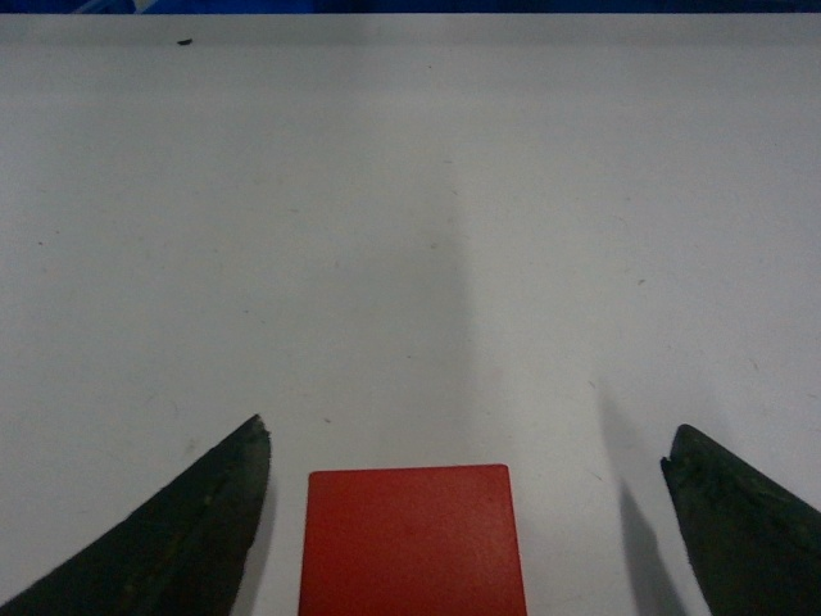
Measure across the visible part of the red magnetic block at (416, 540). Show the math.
Physical size ~ 3.3 cm
Edges: (305, 540), (516, 540)
Size in pixels = 516 - 305 = 211 px
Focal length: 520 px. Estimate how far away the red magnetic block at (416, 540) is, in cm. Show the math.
Distance = focal length * physical size / size in pixels = 520 * 3.3 / 211 = 8.1 cm
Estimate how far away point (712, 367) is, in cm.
13.7
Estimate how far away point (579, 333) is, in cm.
14.3
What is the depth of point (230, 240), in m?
0.163
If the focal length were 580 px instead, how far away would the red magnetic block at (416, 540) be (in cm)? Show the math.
Distance = focal length * physical size / size in pixels = 580 * 3.3 / 211 = 9.1 cm
